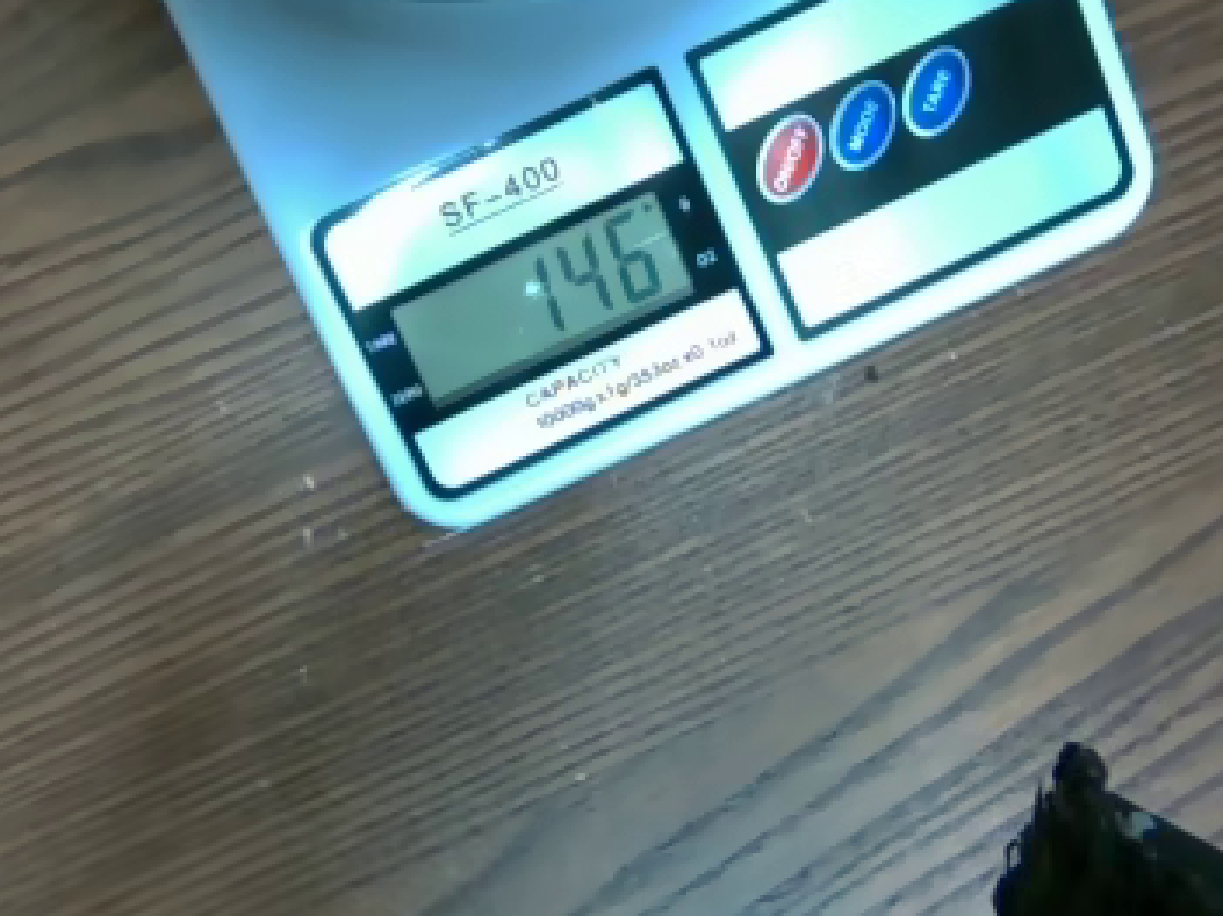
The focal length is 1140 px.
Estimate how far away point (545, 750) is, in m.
0.23
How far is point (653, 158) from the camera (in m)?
0.20
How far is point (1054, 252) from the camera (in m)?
0.21
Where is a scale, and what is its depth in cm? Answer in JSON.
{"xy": [635, 186], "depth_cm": 20.3}
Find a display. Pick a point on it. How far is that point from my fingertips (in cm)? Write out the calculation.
Where the fingertips would meet: at (495, 838), depth: about 9.5 cm
Display: at (597, 273), depth: about 20.5 cm
Forward = object depth - fingertip depth = 20.5 - 9.5 = 11.0 cm
Right of the fingertips: about 1.7 cm
Down from the fingertips: about -6.4 cm
Total distance = sqrt(forward^2 + right^2 + down^2) = sqrt(11.0^2 + 1.7^2 + (-6.4)^2) = 12.8 cm
